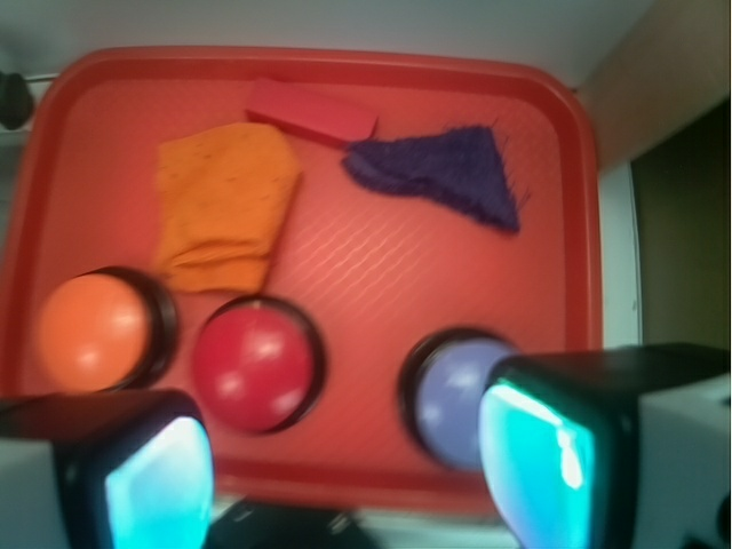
(1) If the red button @ (257, 353) and the orange button @ (95, 319) got mixed up and traded places, where would the orange button @ (95, 319) sit relative to the red button @ (257, 353) afterward, left or right? Format: JSON
Solution: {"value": "right"}
(2) Reading the image from its right edge, does the red block @ (299, 111) come later than the orange button @ (95, 319)? Format: JSON
Solution: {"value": "no"}
(3) If you rotated this photo by 180 degrees, would the red block @ (299, 111) be the lower of the two, compared with the red button @ (257, 353)? Format: JSON
Solution: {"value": "yes"}
